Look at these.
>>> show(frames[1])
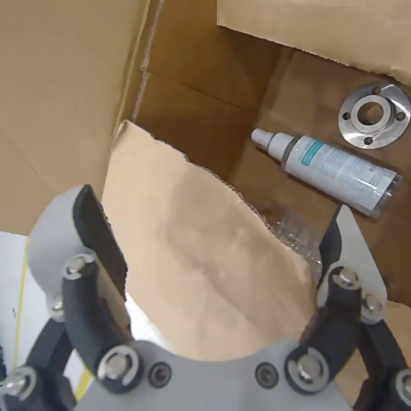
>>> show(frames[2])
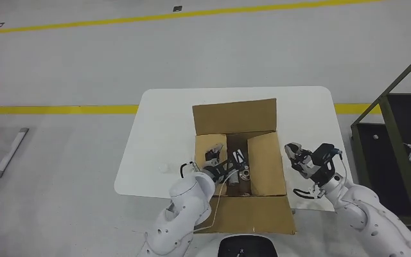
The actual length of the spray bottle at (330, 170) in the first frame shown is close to 13.8 cm.
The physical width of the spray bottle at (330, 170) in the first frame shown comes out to 3.9 cm.
